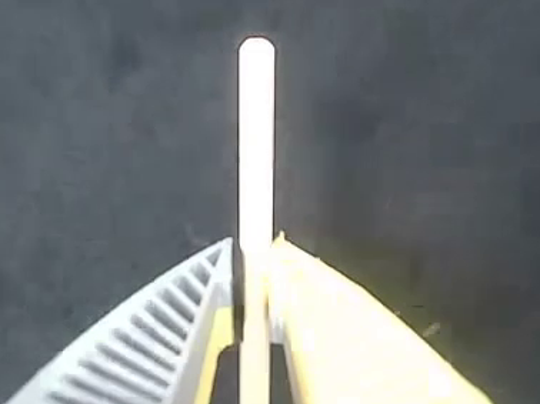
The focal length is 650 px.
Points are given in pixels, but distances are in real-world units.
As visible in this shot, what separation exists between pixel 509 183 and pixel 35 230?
4.68 inches

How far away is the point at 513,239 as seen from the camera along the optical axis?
0.543 ft

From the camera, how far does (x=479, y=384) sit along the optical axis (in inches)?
6.76

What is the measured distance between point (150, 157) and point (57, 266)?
3.6 cm

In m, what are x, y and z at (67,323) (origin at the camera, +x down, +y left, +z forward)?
(0.030, 0.051, 0.167)

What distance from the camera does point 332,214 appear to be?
0.163 m

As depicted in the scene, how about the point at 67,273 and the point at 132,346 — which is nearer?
the point at 132,346

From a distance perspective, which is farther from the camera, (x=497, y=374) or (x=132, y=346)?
(x=497, y=374)

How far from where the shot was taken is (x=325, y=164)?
0.161m

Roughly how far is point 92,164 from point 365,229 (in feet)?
0.228

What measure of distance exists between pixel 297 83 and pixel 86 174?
2.23 inches

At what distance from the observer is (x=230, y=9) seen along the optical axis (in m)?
0.153

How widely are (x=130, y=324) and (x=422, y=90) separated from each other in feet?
0.302

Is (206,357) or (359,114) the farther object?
(359,114)

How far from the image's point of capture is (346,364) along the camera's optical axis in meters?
0.098

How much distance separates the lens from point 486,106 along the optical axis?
0.159 meters

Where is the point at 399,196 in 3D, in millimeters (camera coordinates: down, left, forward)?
(-1, -32, 163)

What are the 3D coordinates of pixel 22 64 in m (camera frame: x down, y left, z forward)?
(-0.033, 0.059, 0.155)

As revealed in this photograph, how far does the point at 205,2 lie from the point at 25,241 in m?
0.074

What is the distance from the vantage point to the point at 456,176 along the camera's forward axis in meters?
0.162

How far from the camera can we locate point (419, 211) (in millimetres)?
164
